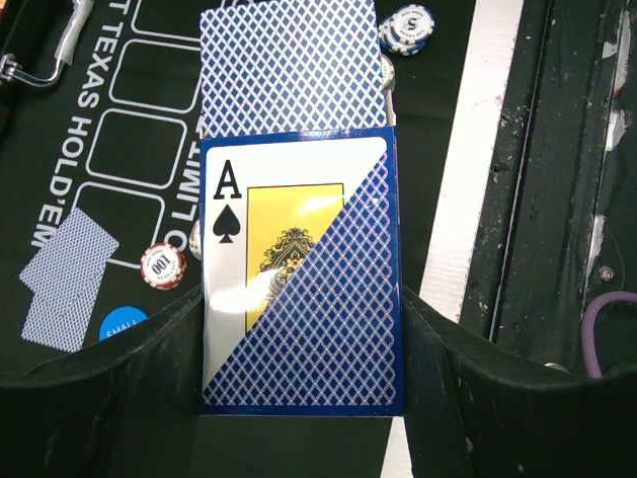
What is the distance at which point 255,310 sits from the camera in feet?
0.398

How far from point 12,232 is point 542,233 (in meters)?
0.500

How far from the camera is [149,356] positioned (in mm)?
87

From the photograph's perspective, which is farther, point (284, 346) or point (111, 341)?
point (284, 346)

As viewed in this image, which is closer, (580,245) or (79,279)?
(580,245)

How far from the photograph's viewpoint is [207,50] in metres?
0.142

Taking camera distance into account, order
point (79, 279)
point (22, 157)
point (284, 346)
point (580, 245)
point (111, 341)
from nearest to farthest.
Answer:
point (111, 341) < point (284, 346) < point (580, 245) < point (79, 279) < point (22, 157)

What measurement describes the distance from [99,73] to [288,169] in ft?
1.272

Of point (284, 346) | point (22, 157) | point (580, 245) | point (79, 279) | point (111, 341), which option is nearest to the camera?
point (111, 341)

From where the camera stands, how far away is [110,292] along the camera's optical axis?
370 mm

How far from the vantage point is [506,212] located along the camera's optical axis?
0.345 m

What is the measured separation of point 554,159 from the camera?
0.347 metres

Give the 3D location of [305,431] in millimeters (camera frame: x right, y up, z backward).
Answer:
(-11, -162, -330)

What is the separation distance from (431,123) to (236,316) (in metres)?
0.310

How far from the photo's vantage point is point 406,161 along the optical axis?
0.360m

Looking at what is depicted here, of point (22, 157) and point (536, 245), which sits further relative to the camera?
point (22, 157)

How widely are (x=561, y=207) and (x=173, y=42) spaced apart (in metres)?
0.405

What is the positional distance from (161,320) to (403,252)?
27.0cm

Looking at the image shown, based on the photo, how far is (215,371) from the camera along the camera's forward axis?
8.5cm

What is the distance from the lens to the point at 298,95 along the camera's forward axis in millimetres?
135

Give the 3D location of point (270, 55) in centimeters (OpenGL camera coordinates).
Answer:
(-1.7, 6.4, -13.9)

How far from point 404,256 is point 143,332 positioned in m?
0.278

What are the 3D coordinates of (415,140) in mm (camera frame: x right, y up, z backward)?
(89, 90, -362)
